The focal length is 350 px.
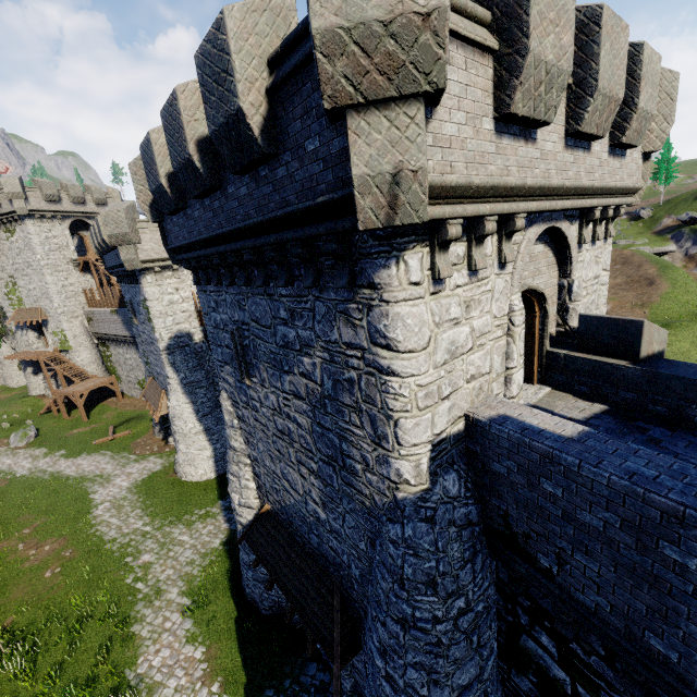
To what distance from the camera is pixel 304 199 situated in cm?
530

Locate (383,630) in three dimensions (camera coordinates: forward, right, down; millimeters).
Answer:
(7234, 735, 5844)

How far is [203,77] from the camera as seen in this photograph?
564 cm

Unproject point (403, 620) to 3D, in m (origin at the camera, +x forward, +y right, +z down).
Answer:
(6.69, 1.06, 5.22)

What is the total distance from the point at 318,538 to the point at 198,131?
406 inches

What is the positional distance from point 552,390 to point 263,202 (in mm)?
8356

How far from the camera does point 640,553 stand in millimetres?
4438

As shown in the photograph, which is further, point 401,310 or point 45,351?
point 45,351

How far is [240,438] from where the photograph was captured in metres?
12.9

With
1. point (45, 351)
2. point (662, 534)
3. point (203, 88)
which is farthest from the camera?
point (45, 351)

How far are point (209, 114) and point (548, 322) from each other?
871 cm

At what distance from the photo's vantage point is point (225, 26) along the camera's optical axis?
477cm

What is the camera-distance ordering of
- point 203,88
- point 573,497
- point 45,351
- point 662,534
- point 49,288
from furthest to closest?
point 45,351, point 49,288, point 203,88, point 573,497, point 662,534

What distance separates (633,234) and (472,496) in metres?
66.0

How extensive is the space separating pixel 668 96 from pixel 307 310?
11159mm

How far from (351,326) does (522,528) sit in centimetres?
462

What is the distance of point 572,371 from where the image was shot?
28.6 feet

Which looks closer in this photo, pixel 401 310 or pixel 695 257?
pixel 401 310

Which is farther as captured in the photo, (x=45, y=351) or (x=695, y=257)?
(x=695, y=257)

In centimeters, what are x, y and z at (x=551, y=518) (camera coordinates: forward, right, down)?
(549, 320, 269)

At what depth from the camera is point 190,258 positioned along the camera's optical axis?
10688 mm

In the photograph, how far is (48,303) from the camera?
3703 cm

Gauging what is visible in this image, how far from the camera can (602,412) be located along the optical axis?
791cm
